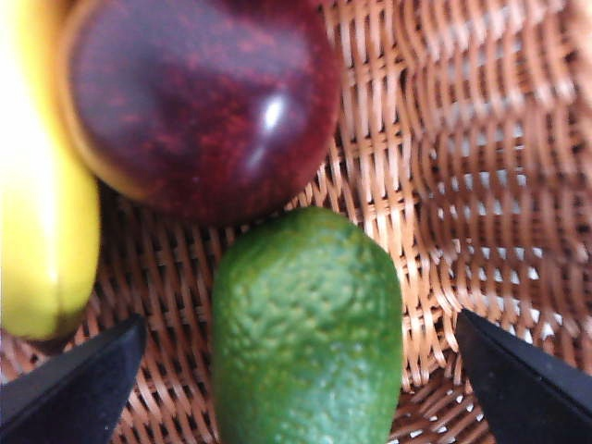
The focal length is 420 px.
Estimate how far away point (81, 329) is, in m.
0.153
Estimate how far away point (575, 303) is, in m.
0.112
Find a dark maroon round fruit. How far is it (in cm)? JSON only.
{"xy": [199, 102], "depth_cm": 8.7}
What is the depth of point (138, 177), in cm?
9.8
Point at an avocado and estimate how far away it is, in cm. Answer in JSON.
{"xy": [310, 333], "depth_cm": 9.5}
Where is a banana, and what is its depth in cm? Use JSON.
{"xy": [42, 185], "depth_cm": 10.8}
